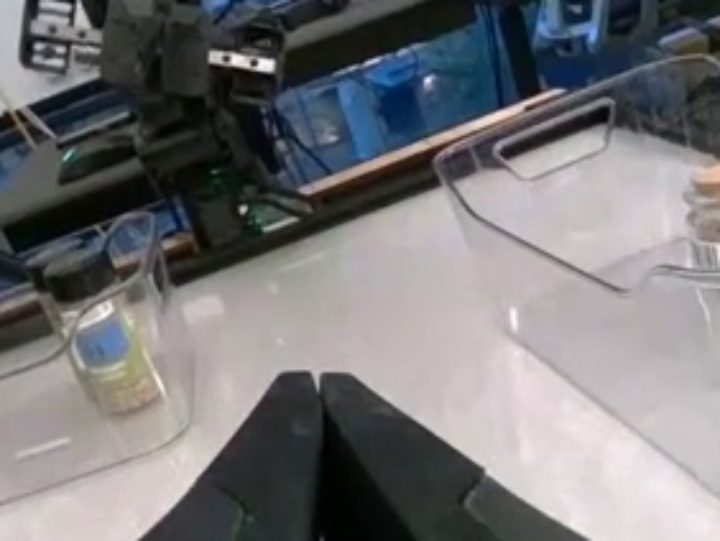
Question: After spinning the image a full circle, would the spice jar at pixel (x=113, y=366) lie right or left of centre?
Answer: Left

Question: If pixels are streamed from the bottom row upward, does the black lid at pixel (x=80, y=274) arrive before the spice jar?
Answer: No

